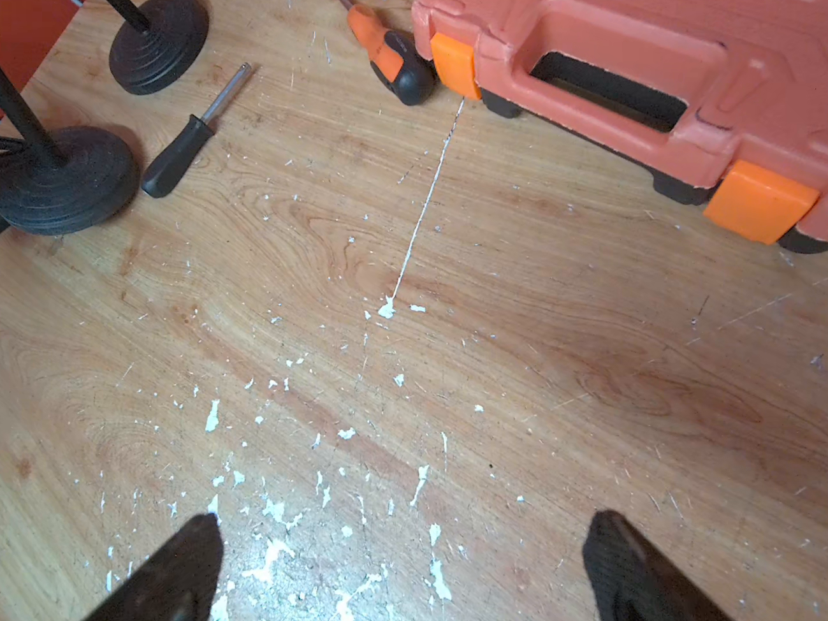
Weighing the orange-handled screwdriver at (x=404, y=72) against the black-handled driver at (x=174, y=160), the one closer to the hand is the orange-handled screwdriver.
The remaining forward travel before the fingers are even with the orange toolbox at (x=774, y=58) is 16.1cm.
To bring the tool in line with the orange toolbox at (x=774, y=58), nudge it right.
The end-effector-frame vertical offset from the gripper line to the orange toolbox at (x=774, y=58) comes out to 9.0cm up.
